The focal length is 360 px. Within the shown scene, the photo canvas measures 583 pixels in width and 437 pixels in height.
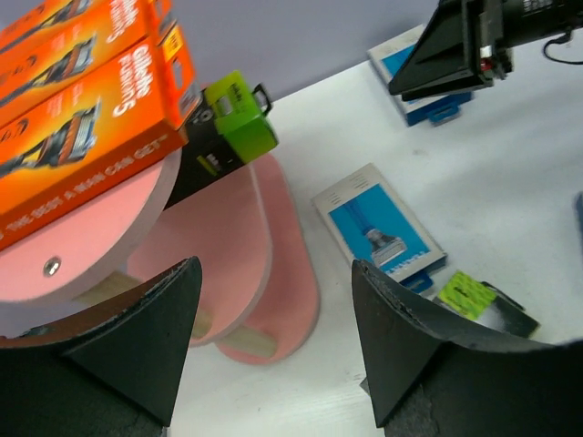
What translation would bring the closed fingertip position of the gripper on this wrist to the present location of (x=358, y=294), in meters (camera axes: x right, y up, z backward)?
(0.031, -0.010, 0.013)

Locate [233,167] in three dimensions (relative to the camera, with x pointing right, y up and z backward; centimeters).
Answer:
(-6.7, 6.6, -42.8)

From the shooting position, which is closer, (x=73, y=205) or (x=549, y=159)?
(x=73, y=205)

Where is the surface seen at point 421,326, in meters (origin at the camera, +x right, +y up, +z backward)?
(0.029, -0.023, -0.078)

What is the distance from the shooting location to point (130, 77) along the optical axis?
24.2cm

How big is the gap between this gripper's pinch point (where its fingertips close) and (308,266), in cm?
38.2

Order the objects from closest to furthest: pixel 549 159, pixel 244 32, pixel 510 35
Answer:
1. pixel 510 35
2. pixel 549 159
3. pixel 244 32

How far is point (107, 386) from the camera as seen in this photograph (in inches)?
2.87

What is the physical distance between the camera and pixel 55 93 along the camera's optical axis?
0.271 meters

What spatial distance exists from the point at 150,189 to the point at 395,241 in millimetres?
359

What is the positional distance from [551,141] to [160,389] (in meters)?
0.602

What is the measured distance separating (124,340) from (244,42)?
66.9 centimetres

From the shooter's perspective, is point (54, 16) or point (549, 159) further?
point (549, 159)

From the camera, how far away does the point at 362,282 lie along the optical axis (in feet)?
0.426

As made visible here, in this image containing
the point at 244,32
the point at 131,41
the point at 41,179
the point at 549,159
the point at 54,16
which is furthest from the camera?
the point at 244,32

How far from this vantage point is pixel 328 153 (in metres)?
0.645

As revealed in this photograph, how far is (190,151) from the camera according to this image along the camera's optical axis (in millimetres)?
398

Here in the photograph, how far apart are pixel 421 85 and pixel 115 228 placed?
287 mm

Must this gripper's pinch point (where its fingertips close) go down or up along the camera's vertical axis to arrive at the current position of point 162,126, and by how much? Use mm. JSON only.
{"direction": "up", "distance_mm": 73}

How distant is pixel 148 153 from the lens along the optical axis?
8.60 inches

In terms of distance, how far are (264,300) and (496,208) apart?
354 millimetres

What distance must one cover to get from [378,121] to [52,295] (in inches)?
22.26

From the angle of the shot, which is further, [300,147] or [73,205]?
[300,147]

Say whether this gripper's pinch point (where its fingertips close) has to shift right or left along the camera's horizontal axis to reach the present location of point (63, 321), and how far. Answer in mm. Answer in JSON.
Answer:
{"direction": "left", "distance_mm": 47}

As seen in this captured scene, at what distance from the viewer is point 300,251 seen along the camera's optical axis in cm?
54.3

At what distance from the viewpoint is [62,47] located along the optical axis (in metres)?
0.310

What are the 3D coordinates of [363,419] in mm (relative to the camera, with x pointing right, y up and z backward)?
(92, -242, -438)
